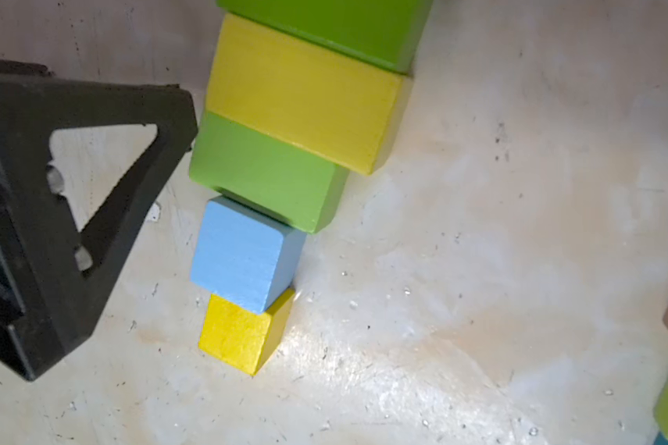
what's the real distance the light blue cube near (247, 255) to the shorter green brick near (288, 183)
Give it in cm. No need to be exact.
approx. 3 cm
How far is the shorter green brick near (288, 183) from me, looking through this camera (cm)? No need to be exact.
approx. 18 cm
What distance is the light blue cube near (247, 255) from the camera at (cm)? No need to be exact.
approx. 18 cm
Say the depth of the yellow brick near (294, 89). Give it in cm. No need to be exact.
approx. 17 cm
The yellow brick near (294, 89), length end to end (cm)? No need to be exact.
approx. 6 cm
